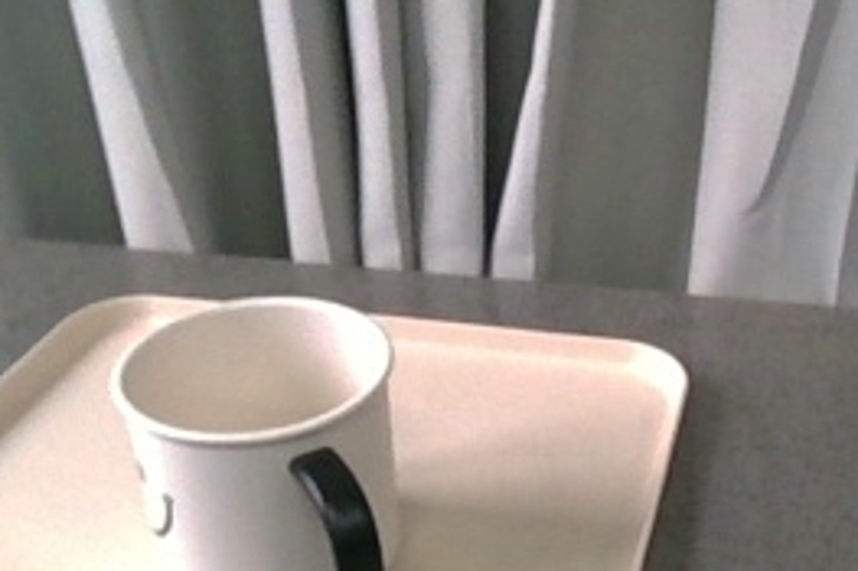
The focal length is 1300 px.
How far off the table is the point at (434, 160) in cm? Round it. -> 7
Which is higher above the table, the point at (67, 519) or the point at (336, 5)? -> point at (336, 5)
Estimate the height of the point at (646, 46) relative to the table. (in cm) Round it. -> 12
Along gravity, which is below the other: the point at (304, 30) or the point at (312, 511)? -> point at (312, 511)
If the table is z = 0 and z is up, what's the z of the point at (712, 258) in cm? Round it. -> 2
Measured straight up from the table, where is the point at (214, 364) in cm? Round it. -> 7
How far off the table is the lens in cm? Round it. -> 31
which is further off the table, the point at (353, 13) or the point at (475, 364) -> point at (353, 13)
